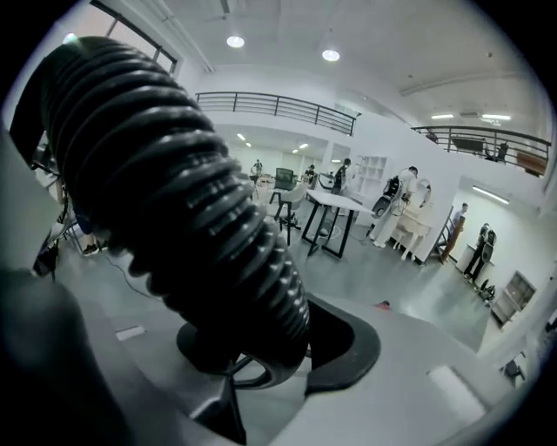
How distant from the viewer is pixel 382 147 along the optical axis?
2870mm

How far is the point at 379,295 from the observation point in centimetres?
121.3

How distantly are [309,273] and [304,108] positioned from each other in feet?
19.192

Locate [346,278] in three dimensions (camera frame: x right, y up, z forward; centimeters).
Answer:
(84.7, -63.7, 145.1)

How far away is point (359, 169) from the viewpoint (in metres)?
3.769

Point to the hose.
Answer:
[183,199]

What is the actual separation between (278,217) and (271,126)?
451.6 centimetres

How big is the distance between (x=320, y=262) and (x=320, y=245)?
445 mm

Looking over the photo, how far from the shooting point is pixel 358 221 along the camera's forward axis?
11.111ft

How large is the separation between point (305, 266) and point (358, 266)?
0.829 m

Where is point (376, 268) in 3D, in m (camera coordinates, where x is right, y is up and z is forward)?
(1.500, -0.643, 1.682)

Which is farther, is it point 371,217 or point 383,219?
point 371,217

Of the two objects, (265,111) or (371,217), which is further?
(265,111)

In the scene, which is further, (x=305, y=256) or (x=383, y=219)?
(x=383, y=219)

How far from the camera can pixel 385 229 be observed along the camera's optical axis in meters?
2.223

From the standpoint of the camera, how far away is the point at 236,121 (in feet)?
13.478

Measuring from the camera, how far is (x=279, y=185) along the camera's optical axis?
391.8 centimetres

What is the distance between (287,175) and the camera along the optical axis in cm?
382.9
